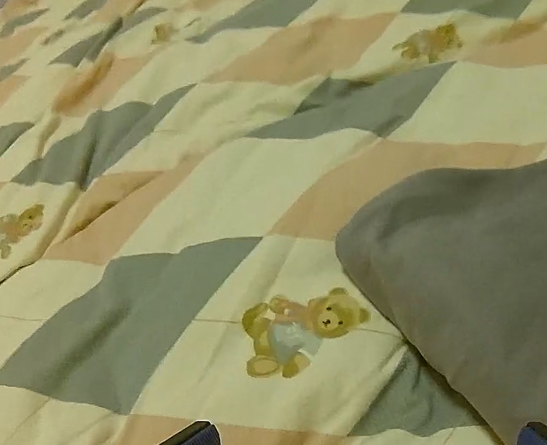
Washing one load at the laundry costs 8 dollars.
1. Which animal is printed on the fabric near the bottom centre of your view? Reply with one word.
Bear
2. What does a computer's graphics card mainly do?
It mainly produces the images shown on the screen.
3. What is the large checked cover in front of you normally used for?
It is normally used to cover a bed and keep someone warm.
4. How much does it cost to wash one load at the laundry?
Washing one load costs 8 dollars.
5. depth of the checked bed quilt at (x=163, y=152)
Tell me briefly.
From the lens, the checked bed quilt at (x=163, y=152) is about 45.2 centimetres away.
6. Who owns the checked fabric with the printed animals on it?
I can't tell who owns it from the photo.
